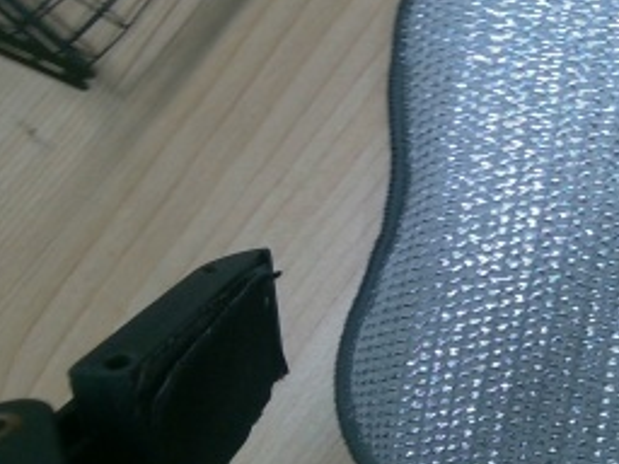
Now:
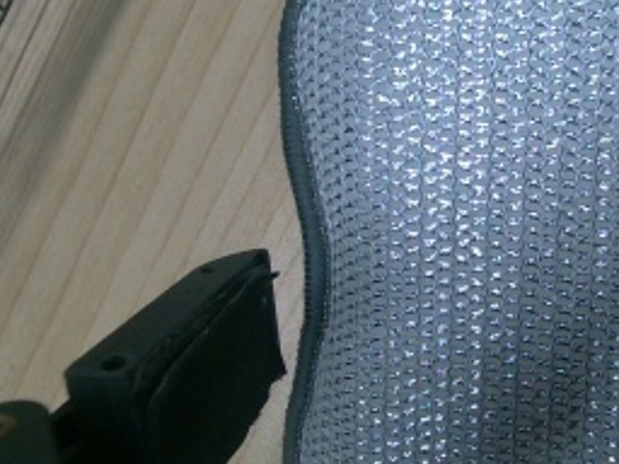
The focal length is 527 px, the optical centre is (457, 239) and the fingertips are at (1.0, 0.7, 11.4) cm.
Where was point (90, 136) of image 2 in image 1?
[220, 70]
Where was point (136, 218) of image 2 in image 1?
[245, 140]
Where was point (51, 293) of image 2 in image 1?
[158, 195]
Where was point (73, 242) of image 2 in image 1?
[187, 154]
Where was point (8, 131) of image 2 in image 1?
[153, 58]
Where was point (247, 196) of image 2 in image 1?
[343, 133]
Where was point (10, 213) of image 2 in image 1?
[139, 123]
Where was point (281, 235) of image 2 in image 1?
[366, 170]
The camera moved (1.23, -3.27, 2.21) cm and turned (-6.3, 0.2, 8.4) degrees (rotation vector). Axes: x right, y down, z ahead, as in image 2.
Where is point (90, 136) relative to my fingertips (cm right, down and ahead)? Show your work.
Same point in image 1: (220, 70)
Lens distortion: small
With the camera's turn undone = (220, 70) rotated by (6.3, -0.2, -8.4) degrees = (181, 42)
Parallax in y = 42 - 136 = -94 px
Pixels from centre = 42 - 239 = -197 px
Depth = (focal length * move down - pixels from centre * move ahead) / parallax = (527 * (-3.27) - (-197) * 2.21) / (-94) = (-1723.29 - (-435.37)) / (-94) = -1287.92 / (-94) = 13.7 cm
Right of the camera = (x - centre x) * depth / focal length = (90 - 457) * 13.7 / 527 = -9.5 cm
Down from the camera = (y - centre y) * depth / focal length = (136 - 239) * 13.7 / 527 = -2.7 cm
From the fingertips = (right, down, depth) - fingertips = (-9.5, -2.7, 13.7) - (1.0, 0.7, 11.4) = (-10.5, -3.4, 2.3) cm
Between the fingers? no
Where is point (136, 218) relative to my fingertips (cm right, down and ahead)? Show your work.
Same point in image 1: (245, 140)
Lens distortion: small
With the camera's turn undone = (245, 140) rotated by (6.3, -0.2, -8.4) degrees = (221, 112)
Parallax in y = 112 - 218 = -106 px
Pixels from centre = 112 - 239 = -127 px
Depth = (focal length * move down - pixels from centre * move ahead) / parallax = (527 * (-3.27) - (-127) * 2.21) / (-106) = (-1723.29 - (-280.67)) / (-106) = -1442.62 / (-106) = 13.6 cm
Right of the camera = (x - centre x) * depth / focal length = (136 - 457) * 13.6 / 527 = -8.3 cm
Down from the camera = (y - centre y) * depth / focal length = (218 - 239) * 13.6 / 527 = -0.5 cm
From the fingertips = (right, down, depth) - fingertips = (-8.3, -0.5, 13.6) - (1.0, 0.7, 11.4) = (-9.3, -1.2, 2.2) cm
Between the fingers? no
